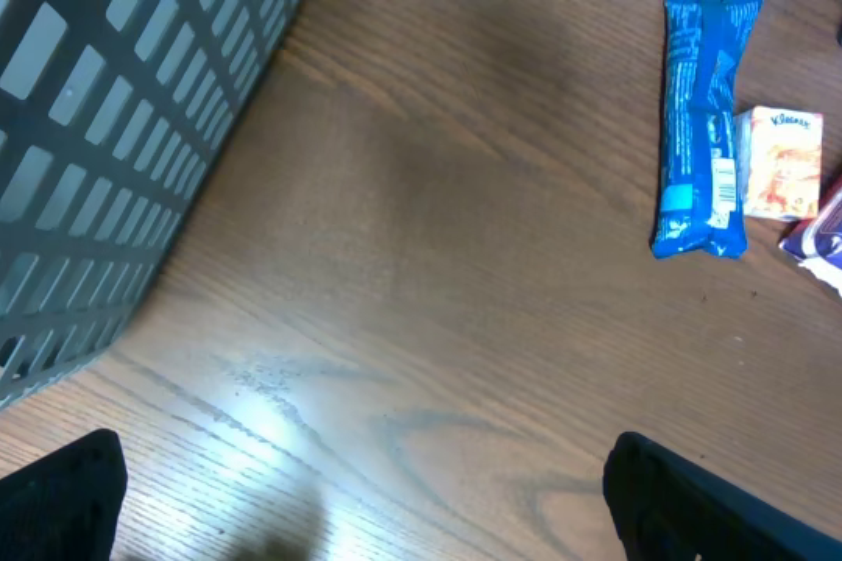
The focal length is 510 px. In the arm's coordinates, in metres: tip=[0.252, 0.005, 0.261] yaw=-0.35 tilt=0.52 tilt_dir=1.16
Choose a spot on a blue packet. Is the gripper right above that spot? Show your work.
Blue packet: at (710, 24)
Where the gripper would land: (347, 352)
Gap right in the picture ≈ 0.255 m
Gap up in the picture ≈ 0.237 m
Picture right, in the arm's axes = (cos(yaw), sin(yaw)) = (cos(-0.35), sin(-0.35)) = (0.939, -0.343)
Picture up, in the arm's axes = (-sin(yaw), cos(yaw)) = (0.343, 0.939)
Move = gap right × picture right + gap up × picture up = 0.255 × (0.939, -0.343) + 0.237 × (0.343, 0.939) = (0.321, 0.135) m
New position = tip + move = (0.252, 0.005) + (0.321, 0.135) = (0.573, 0.140) m
Length of the move = √(0.321² + 0.135²) = 0.348 m
Lined up (within 0.02 m)? 0.348 ≥ 0.02, so no
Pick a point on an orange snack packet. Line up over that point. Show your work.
Orange snack packet: at (780, 133)
Where the gripper would land: (347, 352)
Gap right in the picture ≈ 0.301 m
Gap up in the picture ≈ 0.158 m
Picture right, in the arm's axes = (cos(yaw), sin(yaw)) = (cos(-0.35), sin(-0.35)) = (0.939, -0.343)
Picture up, in the arm's axes = (-sin(yaw), cos(yaw)) = (0.343, 0.939)
Move = gap right × picture right + gap up × picture up = 0.301 × (0.939, -0.343) + 0.158 × (0.343, 0.939) = (0.337, 0.045) m
New position = tip + move = (0.252, 0.005) + (0.337, 0.045) = (0.589, 0.050) m
Length of the move = √(0.337² + 0.045²) = 0.340 m
Lined up before the move (within 0.02 m)? 0.340 ≥ 0.02, so no
